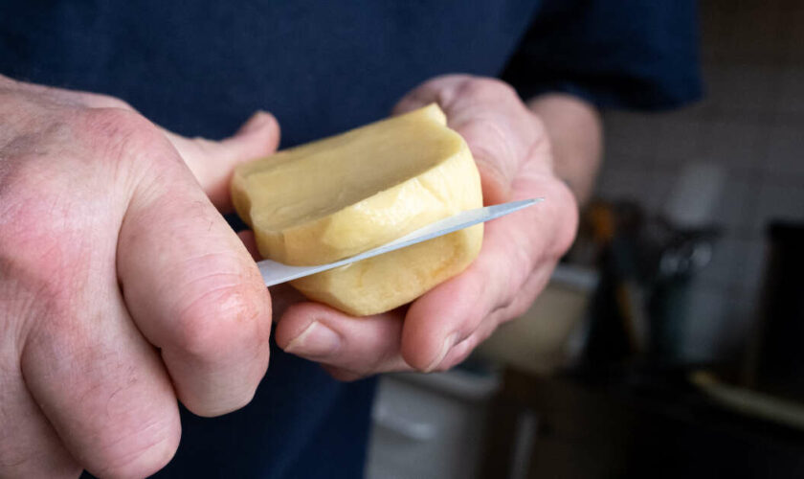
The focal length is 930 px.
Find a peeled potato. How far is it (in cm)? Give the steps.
Location: (366, 208)
Edge pixels: (249, 223), (480, 193)
Span in pixels = √((480 - 249)² + (223 - 193)²) = 233 px
Actual span ≈ 6.9 cm
Distance = focal length × actual span / span in pixels = 930 × 6.9 / 233 = 27.5 cm
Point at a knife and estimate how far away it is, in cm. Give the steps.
Location: (417, 236)
Edge pixels: (265, 279), (541, 198)
Span in pixels = √((541 - 265)² + (279 - 198)²) = 288 px
Actual span ≈ 8.0 cm
Distance = focal length × actual span / span in pixels = 930 × 8.0 / 288 = 25.8 cm
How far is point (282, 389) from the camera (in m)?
0.379
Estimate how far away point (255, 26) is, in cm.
36.0
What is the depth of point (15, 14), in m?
0.315
